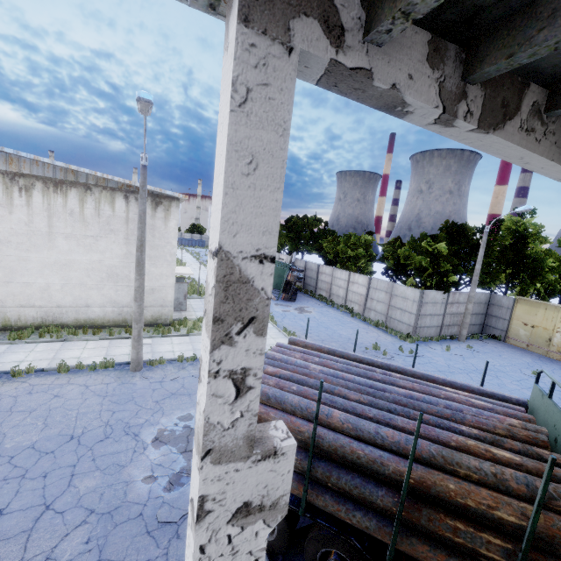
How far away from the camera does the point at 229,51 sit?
1.63 metres

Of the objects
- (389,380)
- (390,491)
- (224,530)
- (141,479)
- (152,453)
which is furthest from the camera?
(152,453)

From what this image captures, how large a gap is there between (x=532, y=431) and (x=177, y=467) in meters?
8.07

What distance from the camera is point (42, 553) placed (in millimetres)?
5367

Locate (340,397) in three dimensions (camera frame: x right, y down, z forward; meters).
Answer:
(1.18, 2.30, 5.52)

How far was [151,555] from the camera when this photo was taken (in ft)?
18.2

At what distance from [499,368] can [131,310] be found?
2270 centimetres

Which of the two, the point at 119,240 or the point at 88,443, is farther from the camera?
the point at 119,240

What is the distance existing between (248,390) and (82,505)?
24.5ft

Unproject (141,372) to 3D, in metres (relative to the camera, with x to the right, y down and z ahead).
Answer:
(-5.98, 3.98, 12.07)

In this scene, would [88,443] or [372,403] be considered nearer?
[372,403]

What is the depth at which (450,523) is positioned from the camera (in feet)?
13.3

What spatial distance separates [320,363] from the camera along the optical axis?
6.84 m

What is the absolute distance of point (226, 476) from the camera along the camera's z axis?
203 centimetres

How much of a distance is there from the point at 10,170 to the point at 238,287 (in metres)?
17.9

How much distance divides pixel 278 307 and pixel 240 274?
79.3ft

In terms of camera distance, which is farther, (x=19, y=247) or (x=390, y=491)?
(x=19, y=247)

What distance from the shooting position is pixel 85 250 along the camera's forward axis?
1522cm

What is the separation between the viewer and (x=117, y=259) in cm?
1593

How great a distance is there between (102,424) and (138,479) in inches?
106

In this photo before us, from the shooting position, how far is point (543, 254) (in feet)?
82.1

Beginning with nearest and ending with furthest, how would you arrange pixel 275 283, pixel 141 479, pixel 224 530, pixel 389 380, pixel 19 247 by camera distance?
pixel 224 530, pixel 389 380, pixel 141 479, pixel 19 247, pixel 275 283

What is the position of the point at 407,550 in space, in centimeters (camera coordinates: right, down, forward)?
(195, 414, 431)
